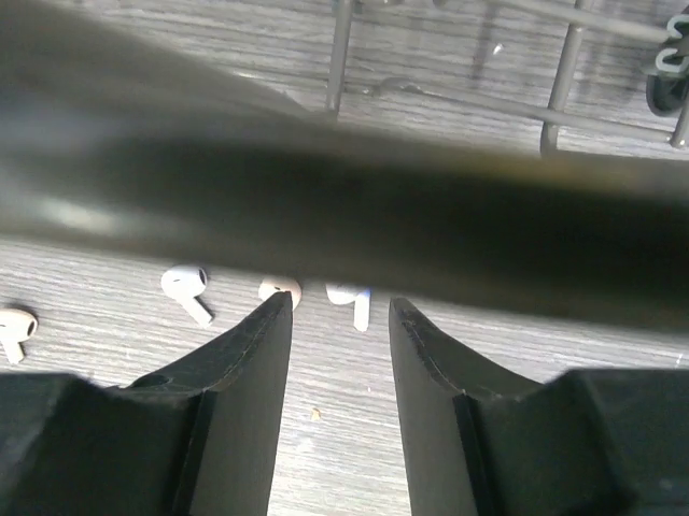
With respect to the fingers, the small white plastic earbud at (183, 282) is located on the left.
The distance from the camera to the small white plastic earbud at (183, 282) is 17.9 centimetres.
